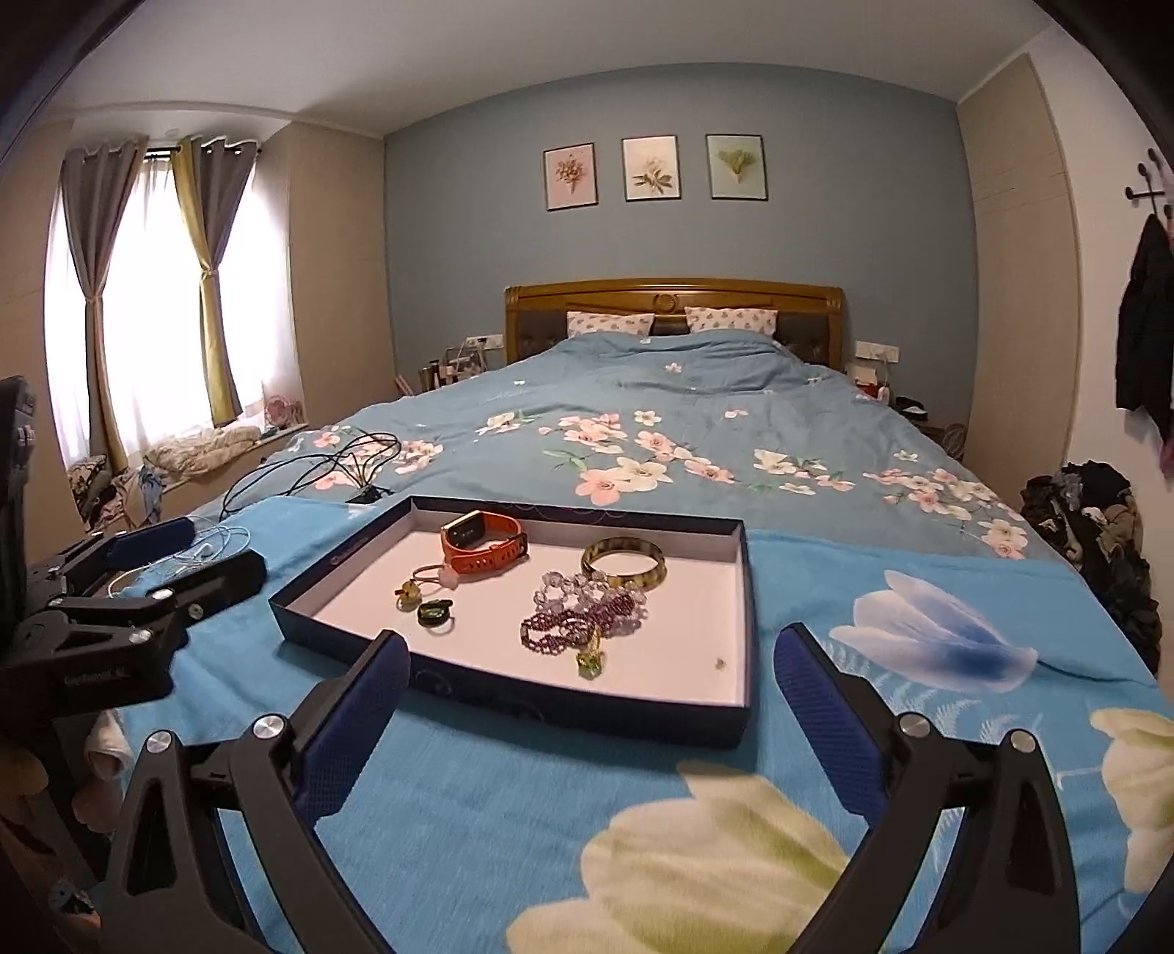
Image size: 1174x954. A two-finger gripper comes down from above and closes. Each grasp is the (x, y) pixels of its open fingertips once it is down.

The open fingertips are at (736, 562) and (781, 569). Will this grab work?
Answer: No

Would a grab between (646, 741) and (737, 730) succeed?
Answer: No

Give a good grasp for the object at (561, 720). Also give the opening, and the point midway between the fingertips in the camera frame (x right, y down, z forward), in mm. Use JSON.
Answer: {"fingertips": [[715, 657], [775, 666]], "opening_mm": 34, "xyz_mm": [84, 83, 224]}

